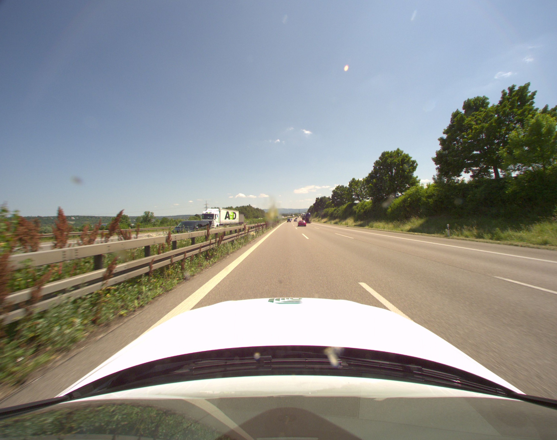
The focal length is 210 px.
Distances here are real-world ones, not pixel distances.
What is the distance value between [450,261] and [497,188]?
19.5m

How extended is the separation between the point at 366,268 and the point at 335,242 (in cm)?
795

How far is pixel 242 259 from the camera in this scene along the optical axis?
27.2 ft

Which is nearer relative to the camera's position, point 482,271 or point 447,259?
point 482,271

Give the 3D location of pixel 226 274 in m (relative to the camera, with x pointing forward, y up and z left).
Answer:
(6.06, -1.58, 1.63)

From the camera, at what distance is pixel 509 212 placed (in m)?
17.5

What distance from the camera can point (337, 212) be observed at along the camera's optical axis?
3042 inches

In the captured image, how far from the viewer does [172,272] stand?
5.48 metres

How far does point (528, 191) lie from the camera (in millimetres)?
16440

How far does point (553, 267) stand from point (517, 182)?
16.1m

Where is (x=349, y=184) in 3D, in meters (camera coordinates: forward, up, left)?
(65.06, 10.63, -21.08)

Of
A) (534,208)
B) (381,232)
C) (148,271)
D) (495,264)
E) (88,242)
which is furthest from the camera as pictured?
(381,232)

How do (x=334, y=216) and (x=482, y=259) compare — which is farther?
(x=334, y=216)

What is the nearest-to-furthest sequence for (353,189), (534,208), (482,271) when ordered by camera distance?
(482,271), (534,208), (353,189)

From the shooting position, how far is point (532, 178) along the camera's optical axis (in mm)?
16926

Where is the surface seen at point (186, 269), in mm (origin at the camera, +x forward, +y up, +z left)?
(5870, -1416, 2710)

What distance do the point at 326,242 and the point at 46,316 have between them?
13.2 meters

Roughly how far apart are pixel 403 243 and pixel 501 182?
56.5 feet

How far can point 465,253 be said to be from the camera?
9.01 m

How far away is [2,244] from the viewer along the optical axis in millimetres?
2407

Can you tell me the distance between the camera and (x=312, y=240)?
50.7 feet

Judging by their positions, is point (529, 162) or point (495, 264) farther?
point (529, 162)

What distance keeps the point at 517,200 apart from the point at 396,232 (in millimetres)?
9728
